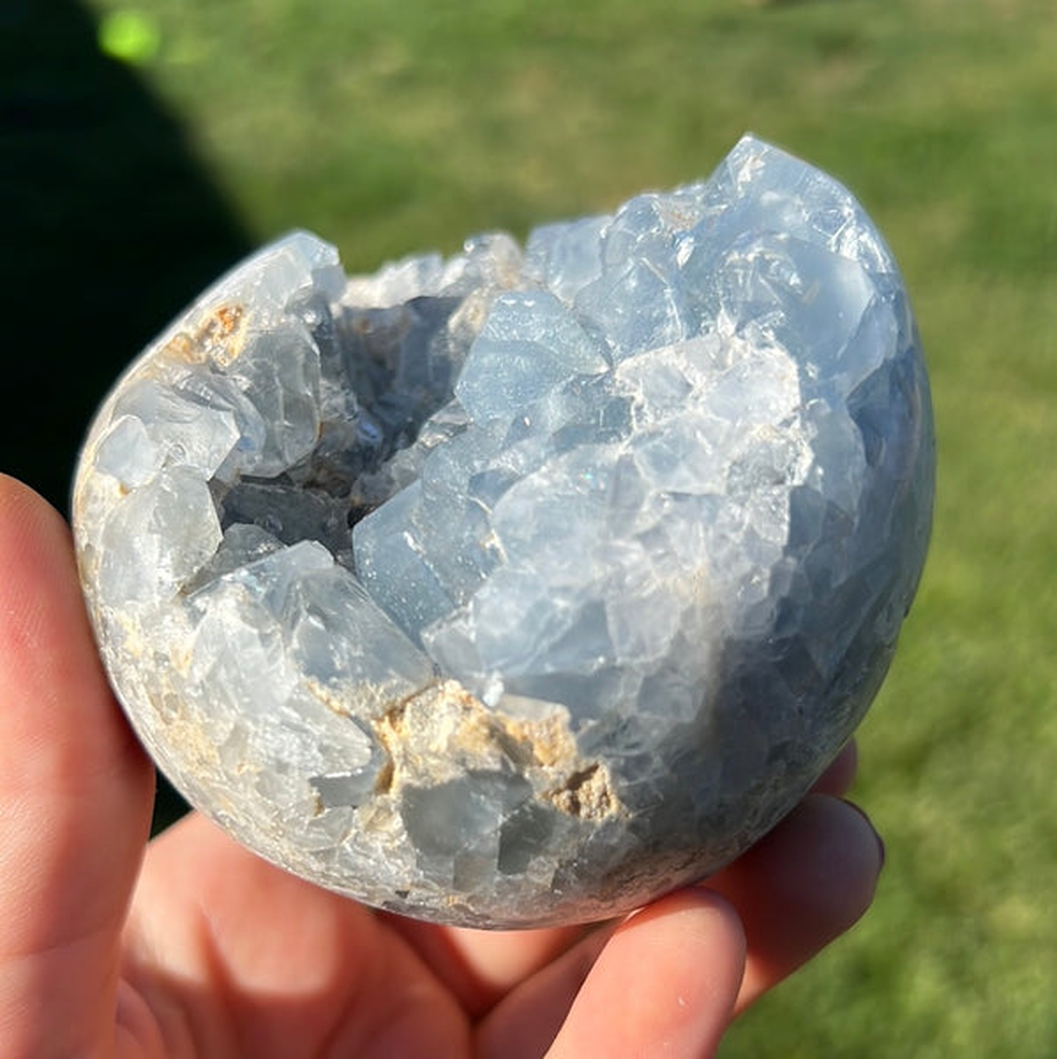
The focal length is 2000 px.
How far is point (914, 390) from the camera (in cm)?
20.3
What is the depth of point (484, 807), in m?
0.194
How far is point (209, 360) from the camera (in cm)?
21.8
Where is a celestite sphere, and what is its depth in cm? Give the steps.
Position in the image: (519, 546)
Edges: (117, 687), (929, 398)
Apparent size = √((929 − 117)² + (687 − 398)²) = 862 px
True size ≈ 8.5 cm
Depth = focal length × true size / apparent size = 2000 × 8.5 / 862 = 19.7 cm
